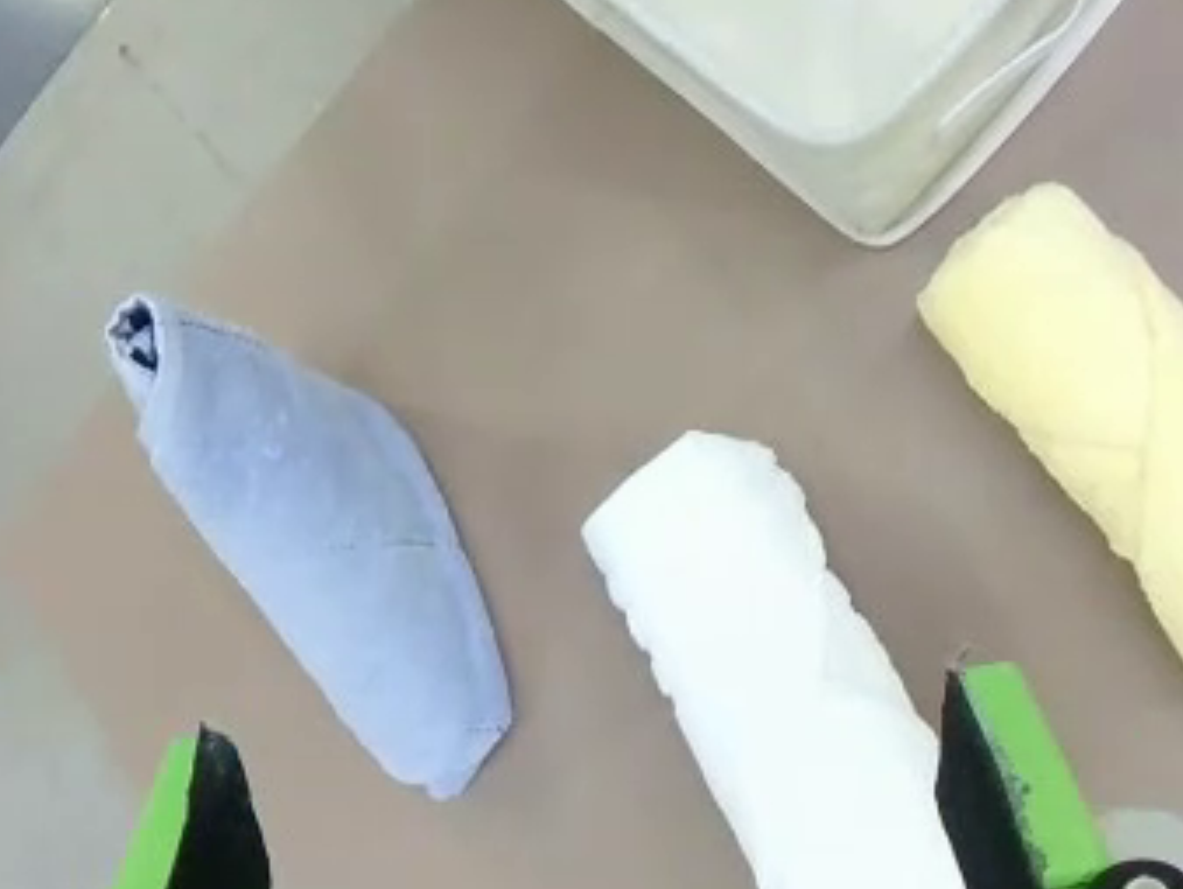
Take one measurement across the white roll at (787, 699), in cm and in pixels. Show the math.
Real size ≈ 8.2 cm
Edge pixels: (691, 748), (882, 653)
Size in the image = √((882 − 691)² + (748 − 653)²) = 213 px
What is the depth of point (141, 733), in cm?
65.6
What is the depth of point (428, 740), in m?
0.540
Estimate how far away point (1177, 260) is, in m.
0.463
